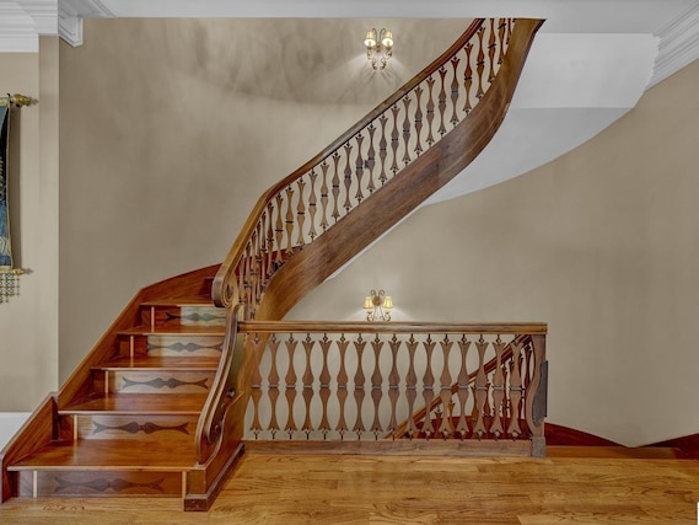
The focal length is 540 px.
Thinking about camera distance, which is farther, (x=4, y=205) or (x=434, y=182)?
(x=434, y=182)

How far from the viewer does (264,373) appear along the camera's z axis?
627 centimetres

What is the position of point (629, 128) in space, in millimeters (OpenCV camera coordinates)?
(2387, -1141, 4524)

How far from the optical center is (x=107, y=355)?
3911 millimetres

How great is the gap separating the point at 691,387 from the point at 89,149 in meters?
4.45

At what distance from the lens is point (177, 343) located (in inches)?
162

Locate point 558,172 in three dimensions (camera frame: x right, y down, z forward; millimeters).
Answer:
(2264, -972, 5774)

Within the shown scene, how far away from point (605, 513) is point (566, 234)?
3.66 meters

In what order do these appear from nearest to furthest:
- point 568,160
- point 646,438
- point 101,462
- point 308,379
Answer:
point 101,462 < point 308,379 < point 646,438 < point 568,160

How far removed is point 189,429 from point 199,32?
3.97 meters

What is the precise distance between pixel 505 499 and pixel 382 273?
12.8 ft

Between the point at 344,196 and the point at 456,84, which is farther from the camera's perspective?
the point at 344,196

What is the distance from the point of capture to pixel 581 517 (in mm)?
2555

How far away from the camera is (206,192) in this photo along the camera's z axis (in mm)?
5497

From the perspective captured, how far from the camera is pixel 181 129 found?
17.2 ft

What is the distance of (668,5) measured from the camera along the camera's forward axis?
327 cm

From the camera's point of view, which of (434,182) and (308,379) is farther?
(434,182)

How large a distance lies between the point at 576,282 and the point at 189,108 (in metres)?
4.33

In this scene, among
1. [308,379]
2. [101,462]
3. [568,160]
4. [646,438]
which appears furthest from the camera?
[568,160]

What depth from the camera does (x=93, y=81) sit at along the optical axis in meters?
4.01

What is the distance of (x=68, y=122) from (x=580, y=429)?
5.33m

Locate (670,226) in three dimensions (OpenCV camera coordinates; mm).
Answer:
(2316, -257, 3827)

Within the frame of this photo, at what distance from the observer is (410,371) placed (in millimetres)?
3282
